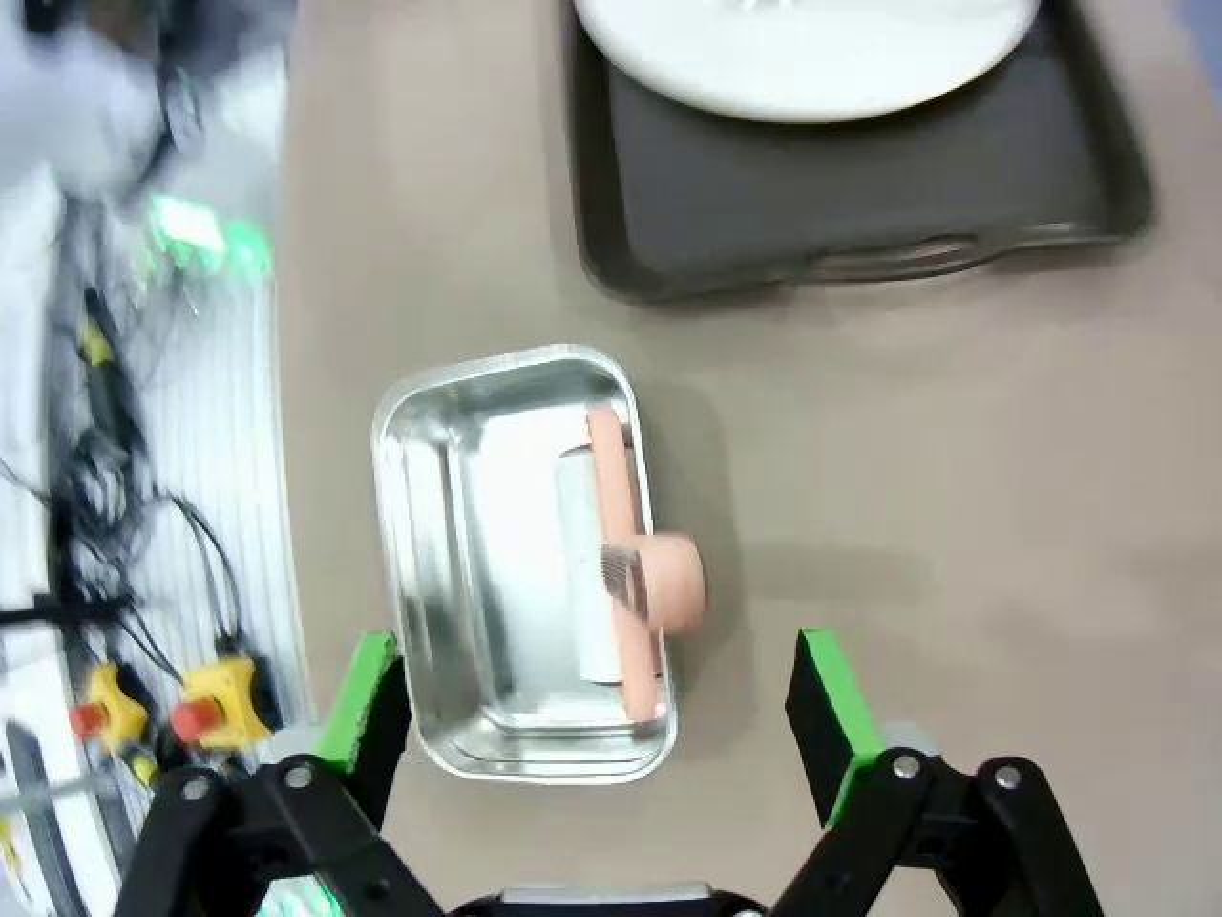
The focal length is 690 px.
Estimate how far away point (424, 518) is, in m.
0.339
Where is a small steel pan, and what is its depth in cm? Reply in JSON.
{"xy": [461, 575], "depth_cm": 35.4}
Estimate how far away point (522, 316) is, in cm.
35.7
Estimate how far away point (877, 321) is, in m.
0.304
